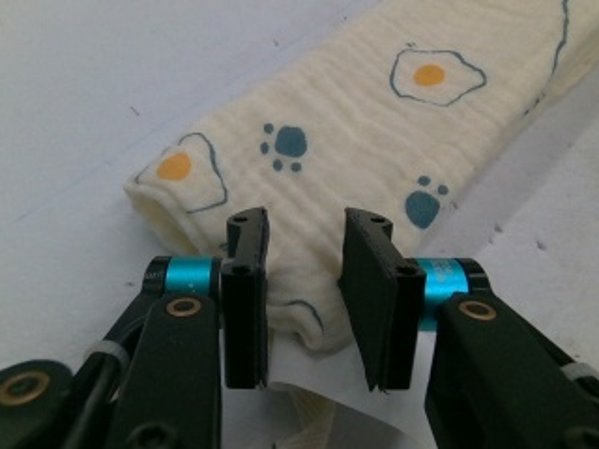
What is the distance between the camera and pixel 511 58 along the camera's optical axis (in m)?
0.13

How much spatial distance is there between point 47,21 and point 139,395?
0.581ft

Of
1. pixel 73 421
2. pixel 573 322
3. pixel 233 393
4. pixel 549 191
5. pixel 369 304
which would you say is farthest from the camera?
pixel 549 191

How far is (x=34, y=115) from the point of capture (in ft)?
0.46

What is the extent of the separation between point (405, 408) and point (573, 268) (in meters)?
0.08

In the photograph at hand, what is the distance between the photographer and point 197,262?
8.0 centimetres

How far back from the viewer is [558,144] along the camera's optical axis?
0.16 m

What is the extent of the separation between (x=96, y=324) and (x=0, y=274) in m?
0.03

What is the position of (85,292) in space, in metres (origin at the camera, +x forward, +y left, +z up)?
(0.113, 0.063, -0.020)

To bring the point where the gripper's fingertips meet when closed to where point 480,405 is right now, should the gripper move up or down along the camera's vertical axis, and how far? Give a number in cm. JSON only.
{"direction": "down", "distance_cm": 1.7}

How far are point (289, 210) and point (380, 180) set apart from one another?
0.97 inches

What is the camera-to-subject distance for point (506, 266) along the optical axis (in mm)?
134

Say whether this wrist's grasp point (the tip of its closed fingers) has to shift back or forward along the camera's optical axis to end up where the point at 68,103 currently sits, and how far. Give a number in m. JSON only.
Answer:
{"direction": "forward", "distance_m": 0.029}

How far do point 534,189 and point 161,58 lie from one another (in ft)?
0.49

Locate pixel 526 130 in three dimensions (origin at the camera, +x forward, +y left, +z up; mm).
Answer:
(162, -86, 36)

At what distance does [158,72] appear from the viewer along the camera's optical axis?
0.15m

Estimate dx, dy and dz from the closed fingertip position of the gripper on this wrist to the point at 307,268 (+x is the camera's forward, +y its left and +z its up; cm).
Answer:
(-2.0, -0.2, -0.3)

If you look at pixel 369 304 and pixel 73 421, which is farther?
pixel 369 304

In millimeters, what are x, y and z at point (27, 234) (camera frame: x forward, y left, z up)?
(119, 85, -3)

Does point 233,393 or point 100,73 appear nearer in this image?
point 233,393

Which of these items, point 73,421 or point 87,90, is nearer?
point 73,421

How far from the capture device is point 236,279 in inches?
2.68

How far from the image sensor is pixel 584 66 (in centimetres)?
17.8

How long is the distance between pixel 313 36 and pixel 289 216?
109mm

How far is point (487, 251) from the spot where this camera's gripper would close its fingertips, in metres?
0.06

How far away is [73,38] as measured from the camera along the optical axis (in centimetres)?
15.9

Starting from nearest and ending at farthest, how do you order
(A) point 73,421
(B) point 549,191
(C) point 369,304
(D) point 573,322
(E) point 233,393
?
1. (A) point 73,421
2. (C) point 369,304
3. (E) point 233,393
4. (D) point 573,322
5. (B) point 549,191
